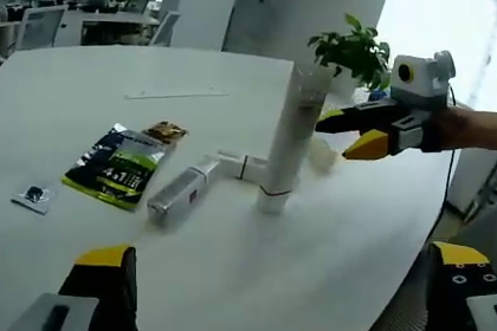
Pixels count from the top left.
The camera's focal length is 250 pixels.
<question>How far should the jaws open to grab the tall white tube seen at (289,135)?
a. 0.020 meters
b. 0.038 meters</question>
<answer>b. 0.038 meters</answer>
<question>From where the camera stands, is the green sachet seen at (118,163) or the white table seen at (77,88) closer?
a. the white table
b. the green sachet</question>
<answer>b. the green sachet</answer>
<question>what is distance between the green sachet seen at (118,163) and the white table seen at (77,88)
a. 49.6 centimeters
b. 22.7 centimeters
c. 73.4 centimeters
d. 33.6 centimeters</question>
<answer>d. 33.6 centimeters</answer>
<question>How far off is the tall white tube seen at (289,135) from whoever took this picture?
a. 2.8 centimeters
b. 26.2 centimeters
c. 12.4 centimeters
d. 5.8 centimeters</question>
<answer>b. 26.2 centimeters</answer>
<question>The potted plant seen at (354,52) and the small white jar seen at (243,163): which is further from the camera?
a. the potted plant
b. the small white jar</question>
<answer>a. the potted plant</answer>
